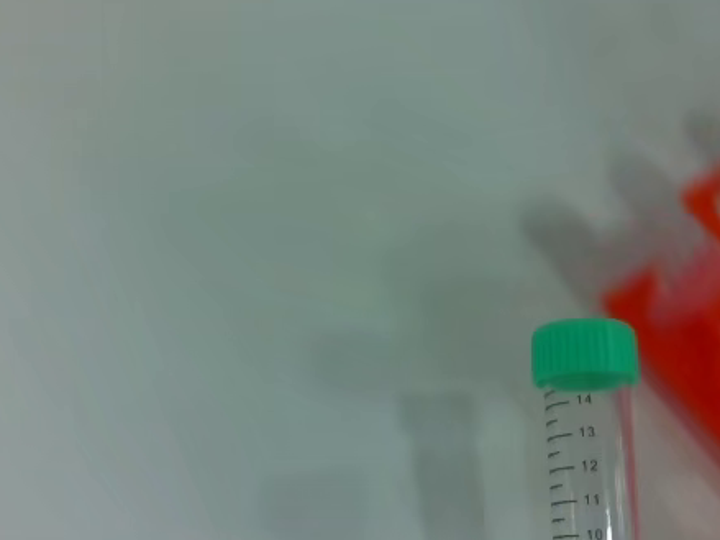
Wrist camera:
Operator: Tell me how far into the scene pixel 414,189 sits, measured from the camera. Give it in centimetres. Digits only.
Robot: 28.4
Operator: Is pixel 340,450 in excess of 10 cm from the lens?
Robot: yes
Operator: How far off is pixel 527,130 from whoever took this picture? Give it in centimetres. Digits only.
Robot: 30.7
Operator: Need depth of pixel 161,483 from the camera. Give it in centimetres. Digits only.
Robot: 21.8
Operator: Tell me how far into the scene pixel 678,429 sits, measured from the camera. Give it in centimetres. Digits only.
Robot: 26.1
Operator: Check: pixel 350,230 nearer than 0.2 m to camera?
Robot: no
